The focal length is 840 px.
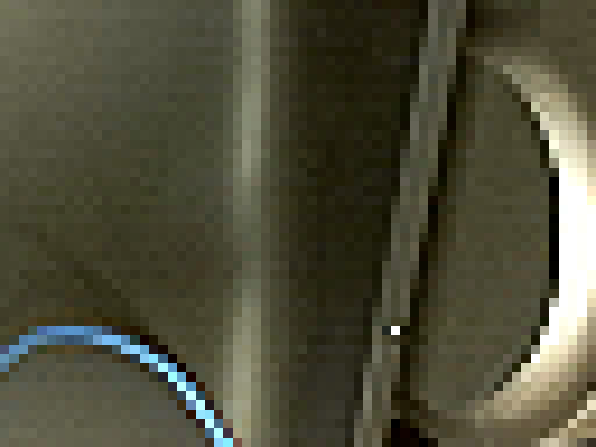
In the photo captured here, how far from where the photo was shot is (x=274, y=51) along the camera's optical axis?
23.5cm

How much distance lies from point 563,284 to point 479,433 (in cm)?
5.3

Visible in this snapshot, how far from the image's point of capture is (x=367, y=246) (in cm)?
23.1

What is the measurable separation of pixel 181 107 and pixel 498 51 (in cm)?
8.3

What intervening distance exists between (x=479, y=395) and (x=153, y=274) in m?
0.093

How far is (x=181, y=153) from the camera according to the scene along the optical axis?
0.760 feet

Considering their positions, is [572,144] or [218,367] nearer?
[572,144]

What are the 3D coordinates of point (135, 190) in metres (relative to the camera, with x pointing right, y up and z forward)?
(-0.045, 0.009, 0.227)

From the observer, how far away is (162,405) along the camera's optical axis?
24.0 centimetres

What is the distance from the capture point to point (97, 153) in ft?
0.725

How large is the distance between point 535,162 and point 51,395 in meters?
0.138

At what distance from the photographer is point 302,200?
23.9 cm

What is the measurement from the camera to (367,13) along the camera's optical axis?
0.736 feet

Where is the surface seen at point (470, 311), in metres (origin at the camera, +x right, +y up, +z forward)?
(0.044, -0.023, 0.224)

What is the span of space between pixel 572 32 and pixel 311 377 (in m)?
0.114

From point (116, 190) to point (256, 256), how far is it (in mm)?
45

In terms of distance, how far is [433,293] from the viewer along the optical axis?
0.236m

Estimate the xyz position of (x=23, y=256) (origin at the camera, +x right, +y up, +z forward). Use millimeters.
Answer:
(-73, -9, 215)

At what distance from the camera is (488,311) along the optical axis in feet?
0.715
